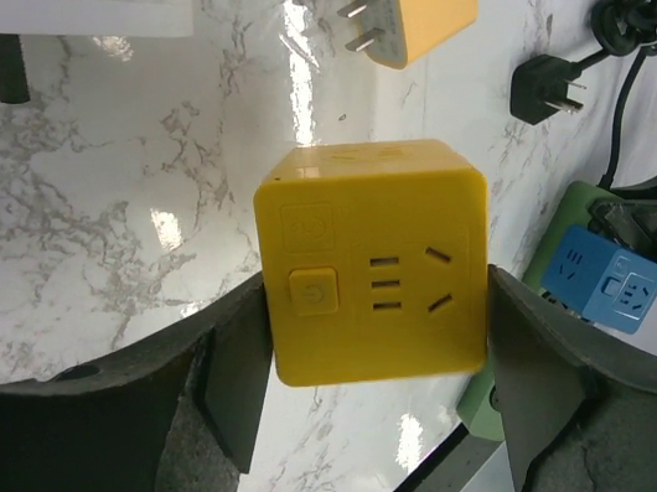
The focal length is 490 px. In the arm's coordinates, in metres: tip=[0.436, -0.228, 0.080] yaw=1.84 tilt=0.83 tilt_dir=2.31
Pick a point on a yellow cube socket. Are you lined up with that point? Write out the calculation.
Yellow cube socket: at (372, 275)
Spot straight below the gripper: (379, 275)
Error right in the image ≈ -0.018 m
Error up in the image ≈ 0.018 m
Image right, in the arm's axes = (cos(yaw), sin(yaw)) = (cos(1.84), sin(1.84)) = (-0.266, 0.964)
Image up, in the arm's axes = (-sin(yaw), cos(yaw)) = (-0.964, -0.266)
Move = error right × image right + error up × image up = -0.018 × (-0.266, 0.964) + 0.018 × (-0.964, -0.266) = (-0.013, -0.022) m
New position = tip + move = (0.436, -0.228) + (-0.013, -0.022) = (0.423, -0.250) m
Distance to move = √((-0.013)² + (-0.022)²) = 0.026 m
Lined up (within 0.02 m)? 0.026 ≥ 0.02, so no
